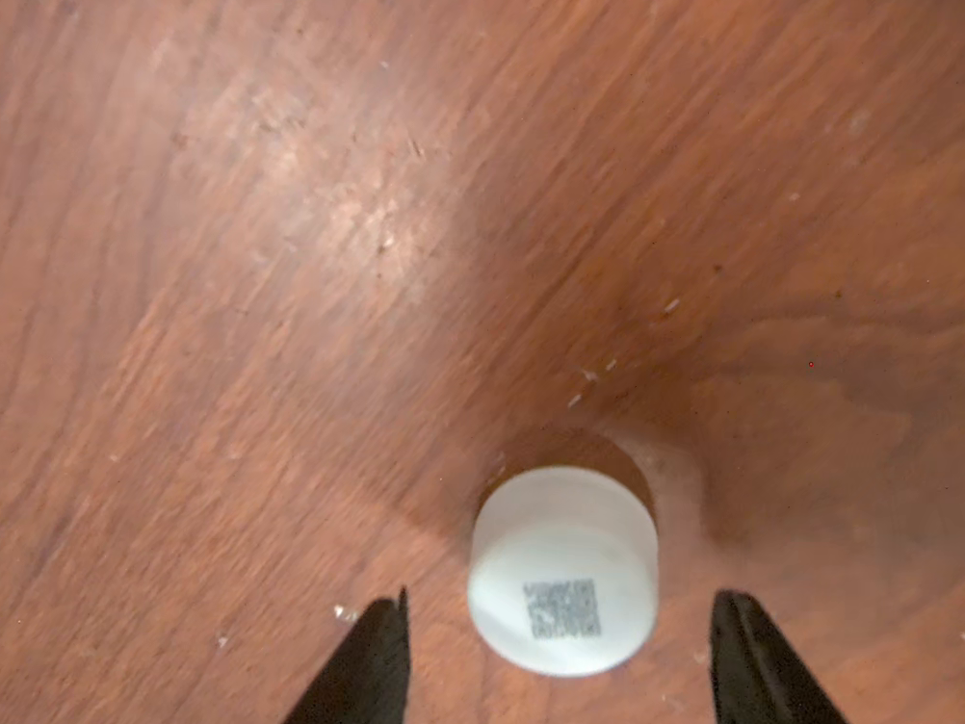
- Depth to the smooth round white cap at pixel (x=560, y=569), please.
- Roughly 8.9 cm.
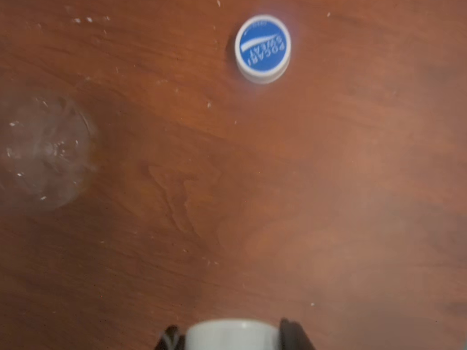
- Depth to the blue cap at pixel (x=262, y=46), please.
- Roughly 16.6 cm.
